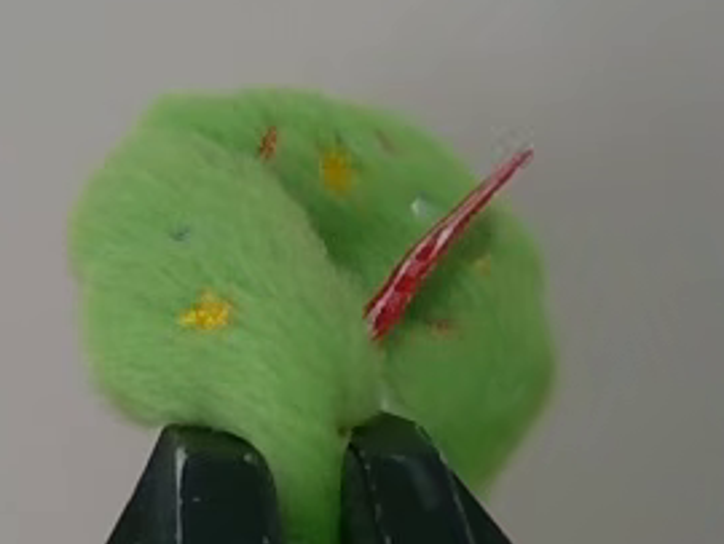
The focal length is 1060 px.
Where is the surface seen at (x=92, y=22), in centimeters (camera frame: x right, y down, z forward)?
(-7.8, -7.2, 30.3)

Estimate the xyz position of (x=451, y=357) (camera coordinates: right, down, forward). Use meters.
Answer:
(0.009, 0.009, 0.113)

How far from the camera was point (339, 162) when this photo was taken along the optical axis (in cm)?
12.0

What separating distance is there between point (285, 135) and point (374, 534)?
0.057 meters

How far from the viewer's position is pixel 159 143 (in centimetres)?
11.5

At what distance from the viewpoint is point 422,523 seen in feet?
0.248

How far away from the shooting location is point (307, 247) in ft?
0.350

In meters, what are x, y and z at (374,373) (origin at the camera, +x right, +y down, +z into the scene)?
(0.001, 0.010, 0.099)

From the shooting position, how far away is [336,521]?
0.270ft

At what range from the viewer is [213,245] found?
0.341 feet

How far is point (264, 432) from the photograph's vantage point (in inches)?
3.43

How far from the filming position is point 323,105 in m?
0.124

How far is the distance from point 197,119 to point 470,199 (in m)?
0.032

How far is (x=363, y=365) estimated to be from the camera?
9.8 cm
